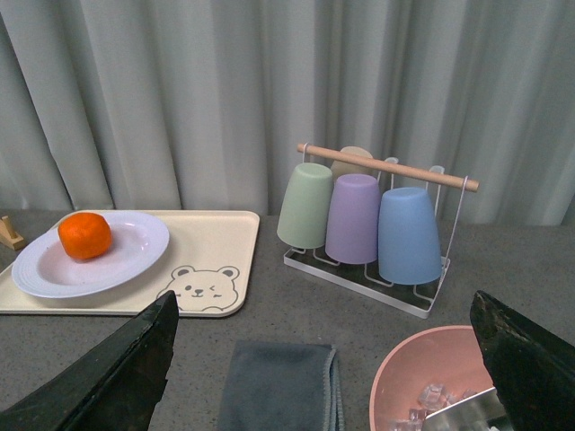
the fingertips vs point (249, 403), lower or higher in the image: Higher
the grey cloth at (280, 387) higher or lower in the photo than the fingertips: Lower
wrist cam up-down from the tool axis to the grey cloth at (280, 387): Down 27.2 cm
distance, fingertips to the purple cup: 36.7 cm
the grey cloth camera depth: 37.6 cm
